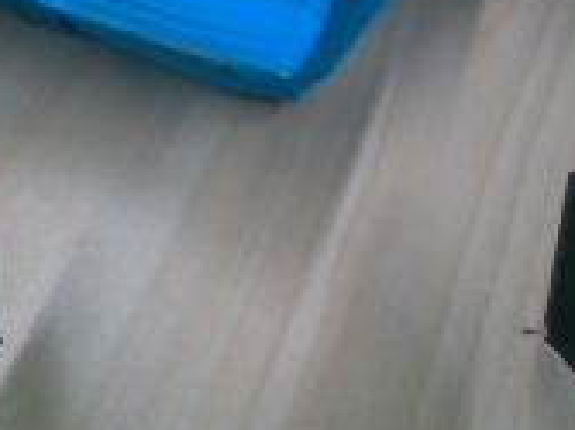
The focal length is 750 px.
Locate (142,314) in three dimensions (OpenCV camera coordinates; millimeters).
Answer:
(-24, 16, 120)

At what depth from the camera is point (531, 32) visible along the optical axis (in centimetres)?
15.9

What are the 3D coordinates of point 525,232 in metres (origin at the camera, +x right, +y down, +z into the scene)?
(0.041, 0.003, 0.137)

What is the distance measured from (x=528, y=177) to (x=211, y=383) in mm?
70

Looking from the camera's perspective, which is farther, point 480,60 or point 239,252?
point 480,60

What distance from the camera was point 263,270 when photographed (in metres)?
0.127

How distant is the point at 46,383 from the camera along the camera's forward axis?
11.3cm

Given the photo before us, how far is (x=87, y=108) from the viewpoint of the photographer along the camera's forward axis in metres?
0.136

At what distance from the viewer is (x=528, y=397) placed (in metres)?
0.124

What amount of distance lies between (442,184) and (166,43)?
0.056 metres

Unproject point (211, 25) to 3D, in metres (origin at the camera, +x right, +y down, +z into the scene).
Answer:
(-0.012, -0.030, 0.116)

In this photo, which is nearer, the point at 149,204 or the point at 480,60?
the point at 149,204

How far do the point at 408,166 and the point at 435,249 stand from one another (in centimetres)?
1.7

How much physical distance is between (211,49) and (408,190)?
0.045 m

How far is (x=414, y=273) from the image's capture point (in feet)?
0.428

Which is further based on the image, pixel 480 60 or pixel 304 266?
pixel 480 60

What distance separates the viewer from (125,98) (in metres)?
0.138

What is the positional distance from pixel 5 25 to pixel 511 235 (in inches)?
4.08

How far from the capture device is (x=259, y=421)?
11.5 cm

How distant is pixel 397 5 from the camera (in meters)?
0.157
